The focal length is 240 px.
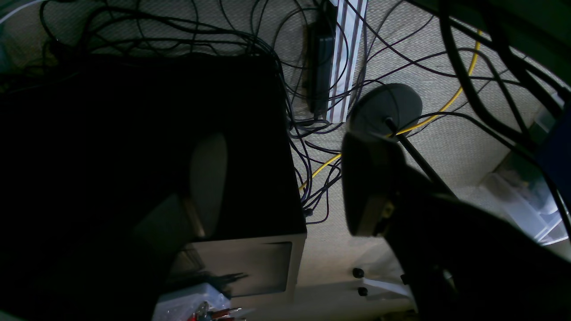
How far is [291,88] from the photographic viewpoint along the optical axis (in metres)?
0.672

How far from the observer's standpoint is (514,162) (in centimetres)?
104.2

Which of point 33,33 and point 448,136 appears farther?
point 448,136

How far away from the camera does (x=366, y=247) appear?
57.41 inches

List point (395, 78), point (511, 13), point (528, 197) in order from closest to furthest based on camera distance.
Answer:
point (511, 13)
point (395, 78)
point (528, 197)

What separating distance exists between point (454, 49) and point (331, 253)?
1.418m

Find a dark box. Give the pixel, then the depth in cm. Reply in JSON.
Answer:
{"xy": [147, 142], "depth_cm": 33.9}

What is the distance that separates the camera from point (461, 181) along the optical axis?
113.4 centimetres

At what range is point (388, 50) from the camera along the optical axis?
2.158ft

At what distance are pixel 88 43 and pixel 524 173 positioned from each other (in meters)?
1.556

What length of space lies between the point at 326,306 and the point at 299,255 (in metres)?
1.997

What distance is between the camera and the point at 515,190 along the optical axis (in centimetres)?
104.2

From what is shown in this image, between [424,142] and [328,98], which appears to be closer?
[328,98]

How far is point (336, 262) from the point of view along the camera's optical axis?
1528 mm

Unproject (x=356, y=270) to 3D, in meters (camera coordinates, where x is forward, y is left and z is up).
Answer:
(1.622, -0.446, -0.721)

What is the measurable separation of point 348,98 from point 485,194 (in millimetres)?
954

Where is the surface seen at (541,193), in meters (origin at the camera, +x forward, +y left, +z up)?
(0.956, -1.012, -0.122)

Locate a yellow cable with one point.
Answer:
[451, 100]

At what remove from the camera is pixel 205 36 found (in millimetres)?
564
